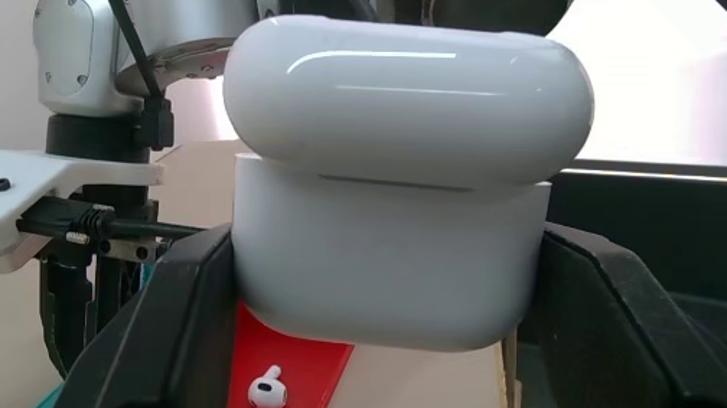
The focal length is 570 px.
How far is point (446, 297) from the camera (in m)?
0.087
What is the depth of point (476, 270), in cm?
8.6
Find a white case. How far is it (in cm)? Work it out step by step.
Location: (398, 189)
Endpoints: (386, 345), (414, 26)
Apparent size = √((414 − 386)² + (345 − 26)²) = 320 px
Physical size ≈ 4.9 cm
Depth = focal length × physical size ÷ apparent size = 570 × 4.9 ÷ 320 = 8.7 cm
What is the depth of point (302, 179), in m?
0.085
